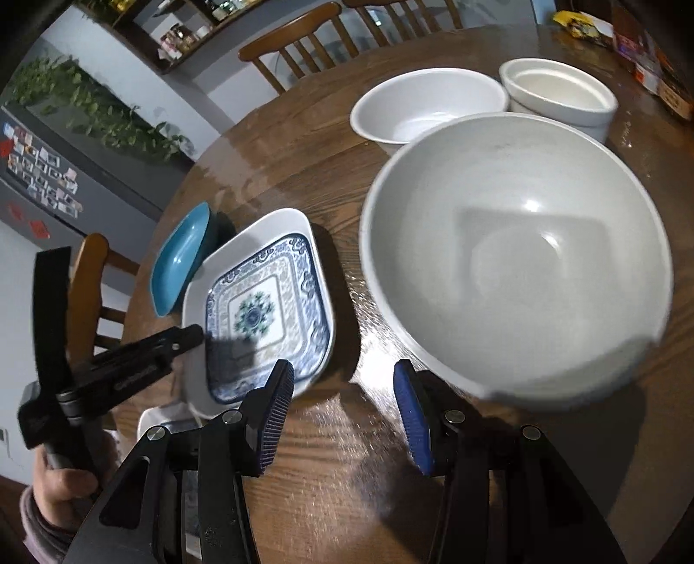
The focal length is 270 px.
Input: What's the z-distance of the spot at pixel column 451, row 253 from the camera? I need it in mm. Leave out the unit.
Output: 132
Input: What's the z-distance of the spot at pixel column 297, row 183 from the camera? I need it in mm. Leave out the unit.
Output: 234
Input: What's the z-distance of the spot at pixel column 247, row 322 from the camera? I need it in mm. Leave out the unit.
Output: 193
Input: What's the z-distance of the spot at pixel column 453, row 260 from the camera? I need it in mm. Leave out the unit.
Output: 132
